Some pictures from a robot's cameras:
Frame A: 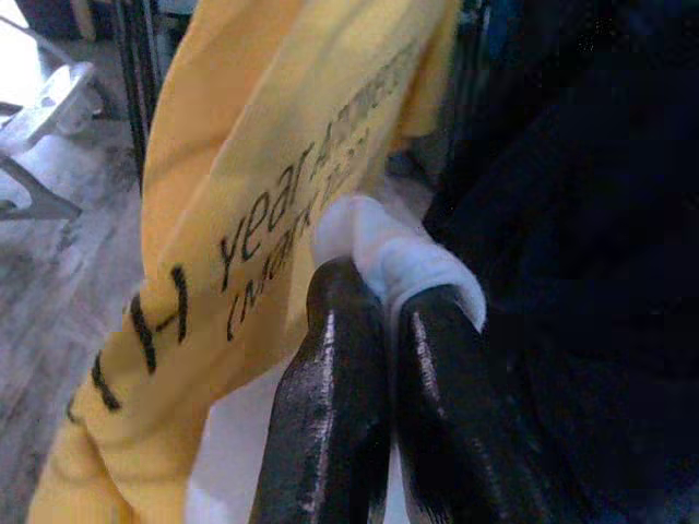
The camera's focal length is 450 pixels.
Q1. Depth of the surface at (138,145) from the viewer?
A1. Maybe 62.2 centimeters.

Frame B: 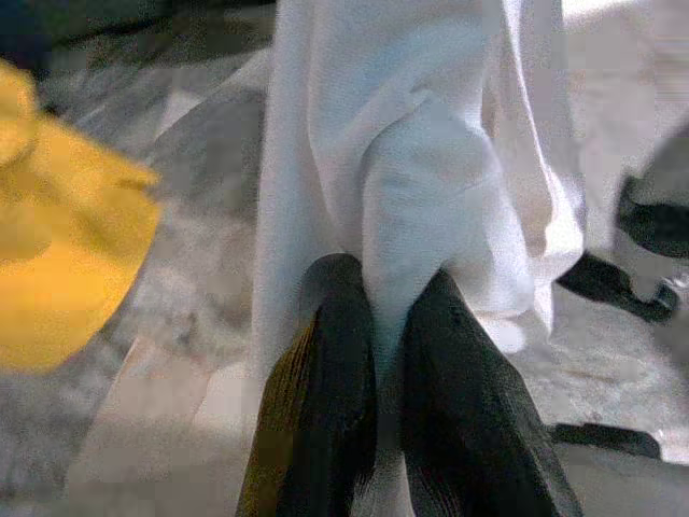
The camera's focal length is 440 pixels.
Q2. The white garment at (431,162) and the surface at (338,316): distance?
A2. About 3.4 centimeters.

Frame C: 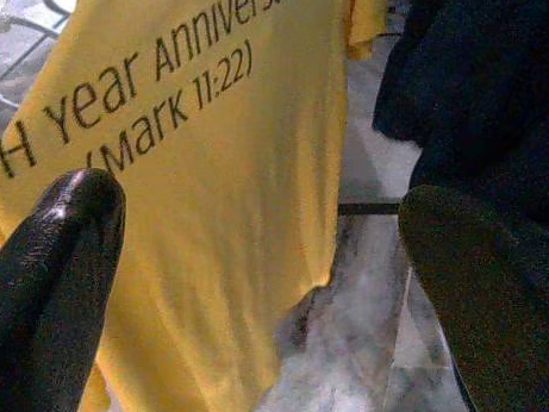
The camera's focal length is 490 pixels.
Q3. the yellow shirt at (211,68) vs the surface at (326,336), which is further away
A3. The surface at (326,336) lies farther out.

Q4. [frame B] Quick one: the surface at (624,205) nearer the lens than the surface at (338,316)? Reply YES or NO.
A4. NO

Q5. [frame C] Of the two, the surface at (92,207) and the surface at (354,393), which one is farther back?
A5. The surface at (354,393), by depth.

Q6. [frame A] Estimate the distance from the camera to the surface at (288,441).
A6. I'd say 5.7 centimeters.

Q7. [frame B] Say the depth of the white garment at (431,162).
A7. It's 8.0 centimeters away.

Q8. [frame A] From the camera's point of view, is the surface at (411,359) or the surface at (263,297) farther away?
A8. Probably the surface at (263,297).

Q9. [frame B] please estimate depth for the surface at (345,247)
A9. About 9.3 centimeters.

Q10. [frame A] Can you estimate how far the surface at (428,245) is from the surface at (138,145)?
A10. My estimate is 64.5 centimeters.

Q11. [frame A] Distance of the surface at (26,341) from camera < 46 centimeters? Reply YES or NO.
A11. NO

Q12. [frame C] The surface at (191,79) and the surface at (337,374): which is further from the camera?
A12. The surface at (337,374), I'd say.

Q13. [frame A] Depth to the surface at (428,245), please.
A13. Roughly 8.3 centimeters from the viewpoint.

